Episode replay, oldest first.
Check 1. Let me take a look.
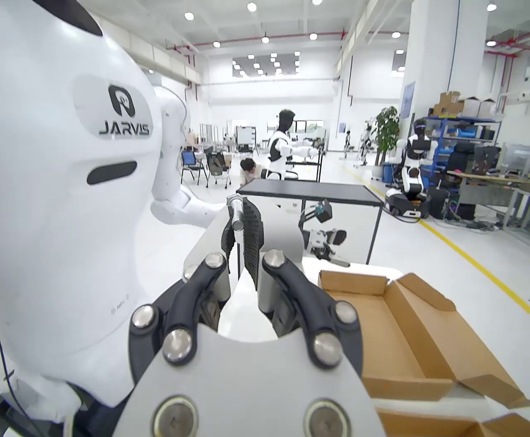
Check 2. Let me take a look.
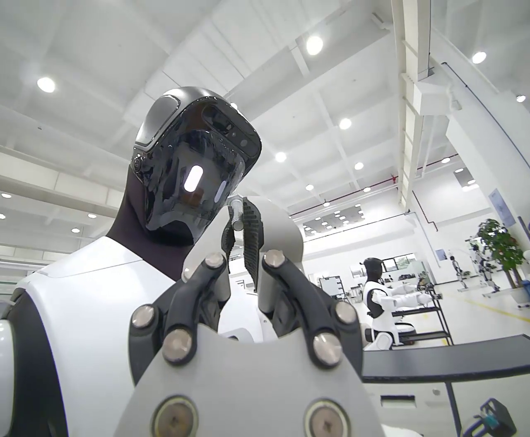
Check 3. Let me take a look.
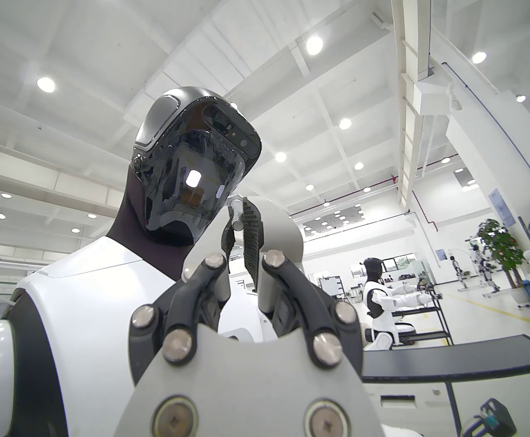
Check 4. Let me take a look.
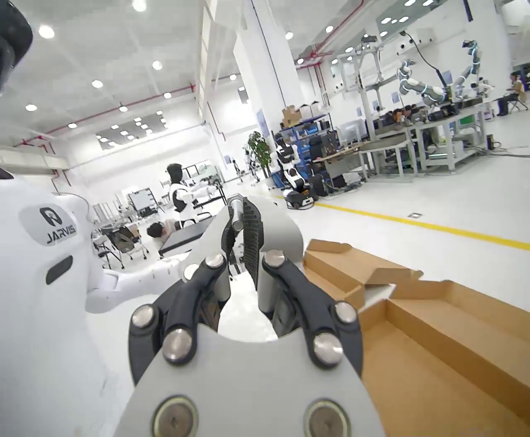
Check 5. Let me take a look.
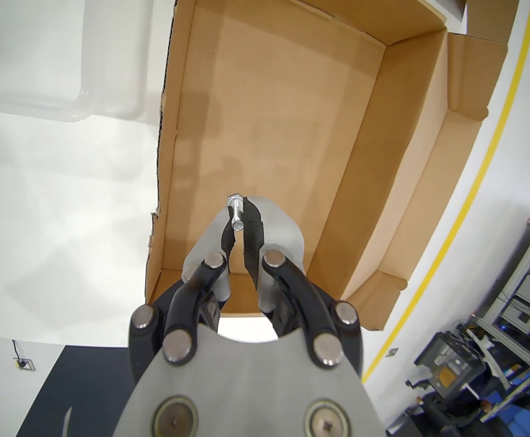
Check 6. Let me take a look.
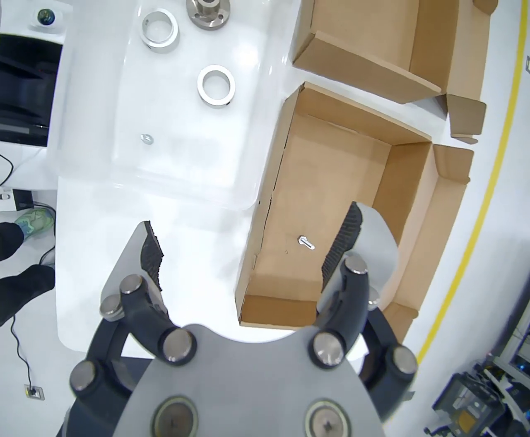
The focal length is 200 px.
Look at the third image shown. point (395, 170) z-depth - 6.2 m
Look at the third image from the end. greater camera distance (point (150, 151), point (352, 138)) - point (150, 151)
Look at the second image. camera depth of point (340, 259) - 6.7 m
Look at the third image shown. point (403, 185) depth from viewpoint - 6.1 m
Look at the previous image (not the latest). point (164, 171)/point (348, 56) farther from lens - point (348, 56)
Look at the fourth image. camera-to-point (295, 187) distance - 4.1 m
